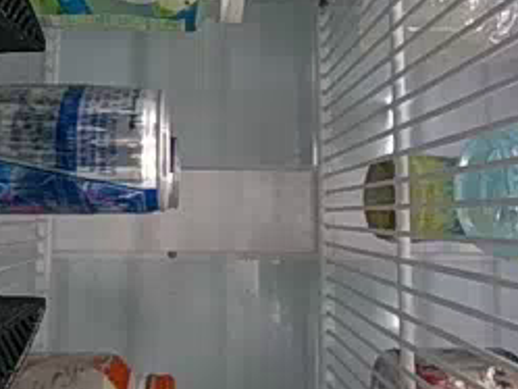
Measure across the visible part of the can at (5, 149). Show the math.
Actual size ≈ 5.0 cm
Opposite edges: (5, 86), (5, 213)
Size in the image = 213 - 86 = 127 px
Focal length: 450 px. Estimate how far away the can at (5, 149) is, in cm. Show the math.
Distance = focal length * actual size / size in the image = 450 * 5.0 / 127 = 17.7 cm
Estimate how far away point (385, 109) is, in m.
0.31
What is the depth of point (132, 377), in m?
0.31
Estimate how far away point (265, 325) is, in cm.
46.1
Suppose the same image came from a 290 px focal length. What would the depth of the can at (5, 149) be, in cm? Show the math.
Distance = focal length * actual size / size in the image = 290 * 5.0 / 127 = 11.4 cm
